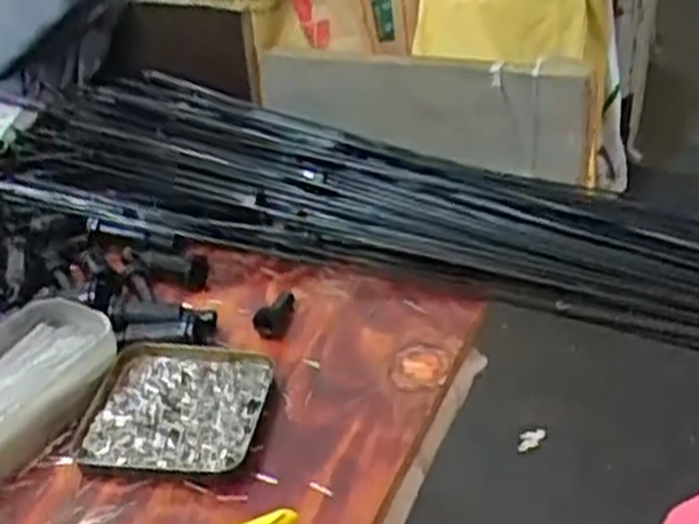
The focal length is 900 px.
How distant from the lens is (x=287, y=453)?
47.5 centimetres

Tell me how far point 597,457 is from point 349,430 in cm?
111.2

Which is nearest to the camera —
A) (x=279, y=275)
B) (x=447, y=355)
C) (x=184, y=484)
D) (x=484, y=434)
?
(x=184, y=484)

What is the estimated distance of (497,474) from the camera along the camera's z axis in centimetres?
150.4

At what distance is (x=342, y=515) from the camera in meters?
0.45

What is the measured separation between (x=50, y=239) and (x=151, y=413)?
6.73 inches

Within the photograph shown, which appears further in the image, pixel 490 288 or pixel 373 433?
pixel 490 288

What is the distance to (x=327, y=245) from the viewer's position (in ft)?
1.96

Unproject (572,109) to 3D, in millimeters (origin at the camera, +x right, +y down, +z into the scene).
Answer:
(180, -123, 728)

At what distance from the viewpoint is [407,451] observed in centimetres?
48.4

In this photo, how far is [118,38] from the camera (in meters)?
0.74

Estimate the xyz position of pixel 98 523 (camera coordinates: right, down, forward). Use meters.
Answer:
(-0.124, 0.129, 0.444)

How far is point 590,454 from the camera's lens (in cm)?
149.2

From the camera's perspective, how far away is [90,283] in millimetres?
557

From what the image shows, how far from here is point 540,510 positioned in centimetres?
156.0

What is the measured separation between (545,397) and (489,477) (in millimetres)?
196

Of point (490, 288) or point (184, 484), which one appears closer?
point (184, 484)

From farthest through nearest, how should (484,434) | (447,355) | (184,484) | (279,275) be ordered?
(484,434)
(279,275)
(447,355)
(184,484)

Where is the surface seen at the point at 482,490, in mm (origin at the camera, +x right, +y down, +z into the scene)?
(224, 386, 1527)

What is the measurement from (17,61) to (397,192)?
31.7 centimetres

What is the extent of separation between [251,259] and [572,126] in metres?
0.30

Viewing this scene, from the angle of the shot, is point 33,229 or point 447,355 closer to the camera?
point 447,355

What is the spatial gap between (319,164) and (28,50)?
258mm
